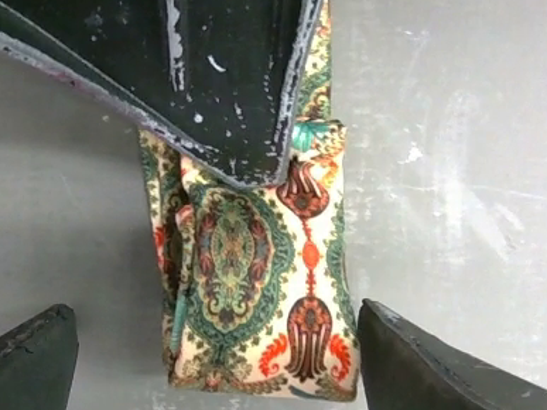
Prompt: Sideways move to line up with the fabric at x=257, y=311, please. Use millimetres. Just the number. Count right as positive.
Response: 9

